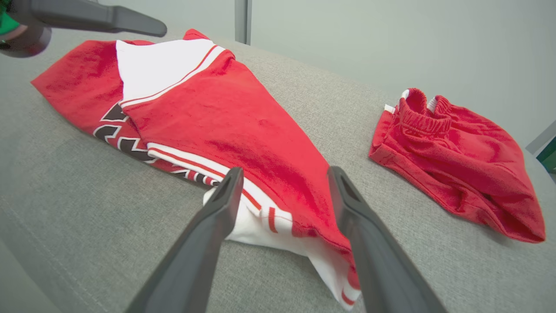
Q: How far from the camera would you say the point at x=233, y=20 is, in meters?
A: 0.779
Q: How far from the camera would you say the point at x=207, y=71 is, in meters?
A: 0.257
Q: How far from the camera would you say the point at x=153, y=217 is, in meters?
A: 0.169
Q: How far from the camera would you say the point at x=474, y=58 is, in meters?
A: 0.496
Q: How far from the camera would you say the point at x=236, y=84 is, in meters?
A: 0.242
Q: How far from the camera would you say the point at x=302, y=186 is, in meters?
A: 0.161
